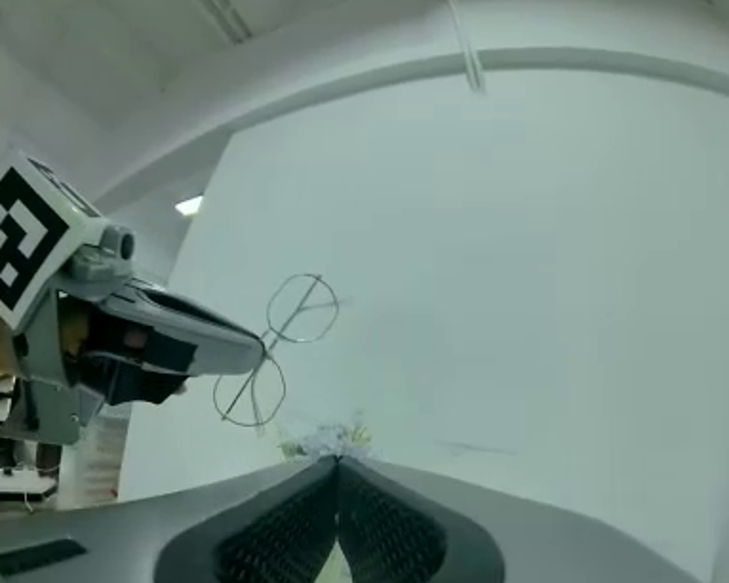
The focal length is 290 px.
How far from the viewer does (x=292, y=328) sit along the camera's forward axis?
23.83 inches

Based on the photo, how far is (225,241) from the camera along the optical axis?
80.9 cm

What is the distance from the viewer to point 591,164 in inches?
20.22

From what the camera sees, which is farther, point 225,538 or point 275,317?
point 275,317

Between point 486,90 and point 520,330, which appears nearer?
point 520,330

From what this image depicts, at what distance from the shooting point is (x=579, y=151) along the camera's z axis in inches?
21.02

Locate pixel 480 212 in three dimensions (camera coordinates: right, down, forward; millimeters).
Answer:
(233, -161, 560)

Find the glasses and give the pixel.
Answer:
[276, 341]

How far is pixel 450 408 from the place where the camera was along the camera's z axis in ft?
1.452

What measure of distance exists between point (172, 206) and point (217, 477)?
114.46 inches

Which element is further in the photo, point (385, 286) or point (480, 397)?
point (385, 286)

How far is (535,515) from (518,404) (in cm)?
41.6

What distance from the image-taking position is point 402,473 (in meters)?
0.089

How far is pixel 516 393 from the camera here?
0.417 metres

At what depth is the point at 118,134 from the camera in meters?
1.891

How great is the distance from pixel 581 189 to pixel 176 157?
158.9 centimetres

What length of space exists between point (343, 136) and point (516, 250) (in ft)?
1.919

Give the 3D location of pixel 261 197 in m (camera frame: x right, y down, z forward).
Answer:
(-0.304, -0.288, 0.821)
